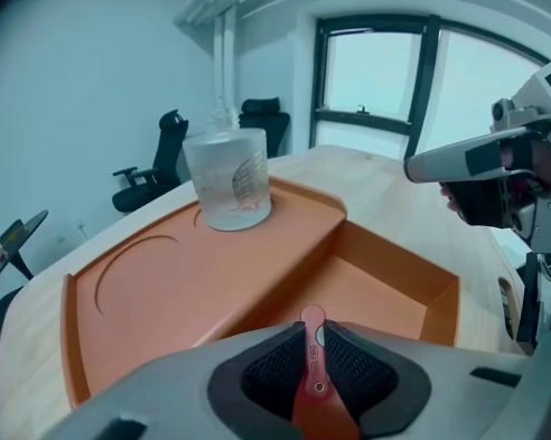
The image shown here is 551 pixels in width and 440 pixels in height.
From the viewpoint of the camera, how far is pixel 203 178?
4.79 inches

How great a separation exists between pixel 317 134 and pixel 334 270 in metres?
1.673

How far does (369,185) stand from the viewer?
40.0 cm

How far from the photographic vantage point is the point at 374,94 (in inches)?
41.29

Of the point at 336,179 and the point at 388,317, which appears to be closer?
the point at 388,317

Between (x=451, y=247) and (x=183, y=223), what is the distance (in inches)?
15.41

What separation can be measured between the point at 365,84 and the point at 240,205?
1.600m

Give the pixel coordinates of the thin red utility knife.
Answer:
(325, 428)

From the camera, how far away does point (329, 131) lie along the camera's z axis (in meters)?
1.451

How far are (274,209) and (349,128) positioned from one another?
152.0cm

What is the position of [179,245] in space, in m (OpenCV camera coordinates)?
(-0.079, 0.020, 0.134)

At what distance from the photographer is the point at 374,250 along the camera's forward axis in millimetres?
146

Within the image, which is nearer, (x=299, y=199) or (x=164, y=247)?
(x=164, y=247)

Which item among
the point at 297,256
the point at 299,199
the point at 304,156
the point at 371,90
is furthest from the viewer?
the point at 371,90

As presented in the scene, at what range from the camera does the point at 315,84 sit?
4.194 feet

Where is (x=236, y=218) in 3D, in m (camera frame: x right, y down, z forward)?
(-0.031, -0.001, 0.138)

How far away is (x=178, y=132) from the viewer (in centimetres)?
133.7

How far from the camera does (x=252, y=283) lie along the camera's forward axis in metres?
0.099
